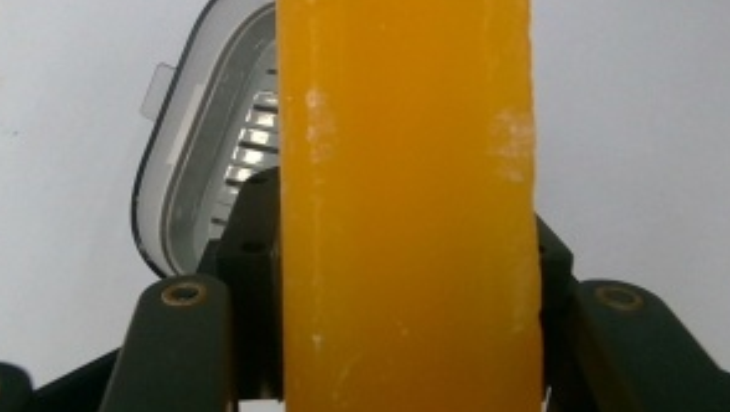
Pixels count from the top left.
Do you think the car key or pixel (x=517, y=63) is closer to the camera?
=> no car key in view
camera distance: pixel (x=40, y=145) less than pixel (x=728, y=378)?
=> nope
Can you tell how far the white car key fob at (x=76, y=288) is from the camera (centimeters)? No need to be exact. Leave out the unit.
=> not in this picture
